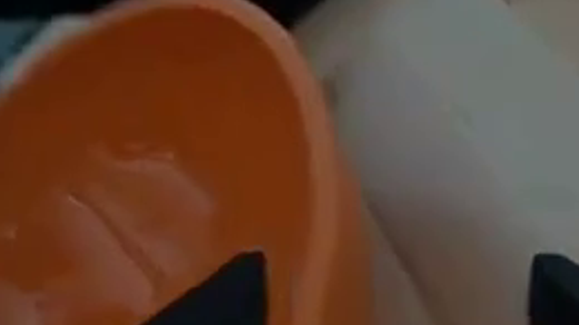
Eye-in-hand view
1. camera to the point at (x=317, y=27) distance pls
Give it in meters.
Estimated at 0.339 m.
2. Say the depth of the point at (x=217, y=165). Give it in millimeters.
Depth: 255 mm.
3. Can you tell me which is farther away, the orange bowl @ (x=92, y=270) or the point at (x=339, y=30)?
The point at (x=339, y=30), it's more distant.
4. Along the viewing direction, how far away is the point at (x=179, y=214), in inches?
Around 10.5 in.
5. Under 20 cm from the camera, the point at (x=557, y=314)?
yes
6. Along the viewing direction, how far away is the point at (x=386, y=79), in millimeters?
I'd say 299 mm.
